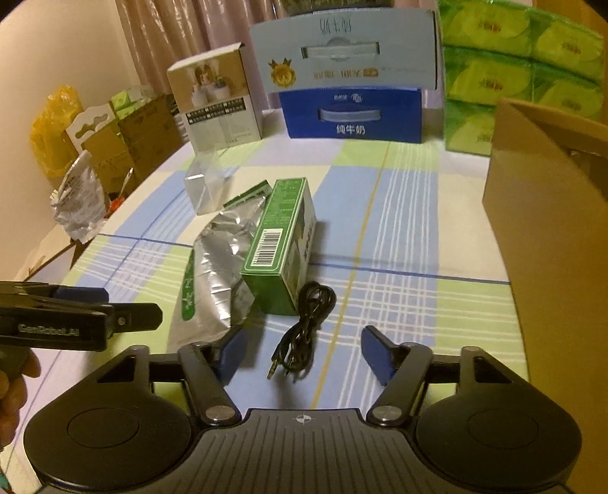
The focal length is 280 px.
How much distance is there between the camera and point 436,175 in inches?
12.70

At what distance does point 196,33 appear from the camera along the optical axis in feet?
3.438

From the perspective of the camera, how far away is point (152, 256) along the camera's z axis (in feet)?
1.025

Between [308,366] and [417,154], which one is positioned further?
[417,154]

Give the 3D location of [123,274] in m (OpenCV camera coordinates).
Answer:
(-0.221, 0.014, 0.300)

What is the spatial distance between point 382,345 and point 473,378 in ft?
0.156

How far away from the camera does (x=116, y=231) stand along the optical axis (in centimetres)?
37.1

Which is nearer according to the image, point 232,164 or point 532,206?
point 532,206

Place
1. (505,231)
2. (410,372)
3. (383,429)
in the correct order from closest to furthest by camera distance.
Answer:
(383,429), (410,372), (505,231)

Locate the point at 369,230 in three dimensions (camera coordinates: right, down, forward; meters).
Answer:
(0.066, -0.032, 0.276)

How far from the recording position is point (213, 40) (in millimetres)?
1091

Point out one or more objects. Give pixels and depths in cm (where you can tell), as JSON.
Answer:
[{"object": "barcode", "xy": [267, 247], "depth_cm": 20.4}, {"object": "big brown cardboard carton", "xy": [551, 213]}, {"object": "black coiled cable", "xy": [304, 323]}, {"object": "blue milk box", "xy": [352, 114], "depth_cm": 38.9}]

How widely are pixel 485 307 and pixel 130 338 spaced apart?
31.7 cm

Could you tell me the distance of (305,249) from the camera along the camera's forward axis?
0.794 feet

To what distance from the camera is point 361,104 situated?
1.224 feet

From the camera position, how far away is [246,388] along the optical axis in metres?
0.187

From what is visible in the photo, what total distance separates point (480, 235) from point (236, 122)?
0.421 m

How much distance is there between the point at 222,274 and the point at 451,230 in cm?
21.7
